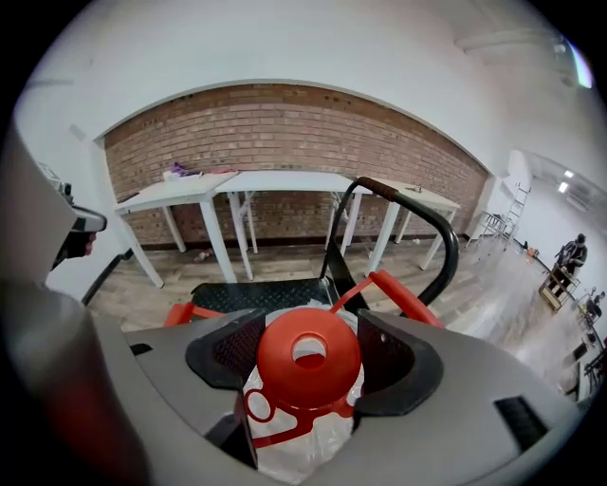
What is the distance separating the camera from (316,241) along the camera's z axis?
1.565 m

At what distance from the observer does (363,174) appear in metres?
1.242

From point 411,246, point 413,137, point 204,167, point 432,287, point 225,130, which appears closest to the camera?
point 432,287

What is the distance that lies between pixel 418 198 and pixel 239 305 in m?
1.285

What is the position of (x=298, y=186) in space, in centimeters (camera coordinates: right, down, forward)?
(-4.9, -27.0, 66.7)

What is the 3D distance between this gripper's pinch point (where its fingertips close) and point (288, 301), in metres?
0.741

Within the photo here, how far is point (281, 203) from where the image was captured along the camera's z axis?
4.175 ft

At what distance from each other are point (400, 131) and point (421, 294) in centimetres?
157.0

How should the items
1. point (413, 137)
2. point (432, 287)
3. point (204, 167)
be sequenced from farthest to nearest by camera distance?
1. point (413, 137)
2. point (204, 167)
3. point (432, 287)

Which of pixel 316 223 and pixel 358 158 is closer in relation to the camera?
pixel 358 158

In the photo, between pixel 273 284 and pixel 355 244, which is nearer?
pixel 273 284

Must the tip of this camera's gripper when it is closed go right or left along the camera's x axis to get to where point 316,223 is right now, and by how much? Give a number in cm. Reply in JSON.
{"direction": "right", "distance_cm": 8.9}

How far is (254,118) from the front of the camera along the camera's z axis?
0.849 metres

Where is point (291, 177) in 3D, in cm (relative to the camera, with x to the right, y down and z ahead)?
(-11.0, -43.2, 89.6)

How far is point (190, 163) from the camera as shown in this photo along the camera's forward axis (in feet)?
3.007

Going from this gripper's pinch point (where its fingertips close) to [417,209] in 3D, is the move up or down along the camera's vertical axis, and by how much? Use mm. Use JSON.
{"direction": "up", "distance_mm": 128}

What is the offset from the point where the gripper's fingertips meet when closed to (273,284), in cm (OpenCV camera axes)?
(-21.3, 21.3, 77.1)

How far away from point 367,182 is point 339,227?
108.8 centimetres

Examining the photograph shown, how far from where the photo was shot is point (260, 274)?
116.3 centimetres

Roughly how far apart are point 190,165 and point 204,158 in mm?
150

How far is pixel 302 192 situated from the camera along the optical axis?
4.093ft

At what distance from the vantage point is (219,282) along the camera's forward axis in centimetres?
105.1

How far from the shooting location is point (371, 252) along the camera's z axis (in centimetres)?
146.0

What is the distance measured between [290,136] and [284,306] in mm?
1210

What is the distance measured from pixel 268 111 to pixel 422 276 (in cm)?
203.1

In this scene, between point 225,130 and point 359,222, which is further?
point 359,222

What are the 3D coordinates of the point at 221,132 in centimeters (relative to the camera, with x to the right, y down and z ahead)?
(-67.4, -85.4, 85.2)
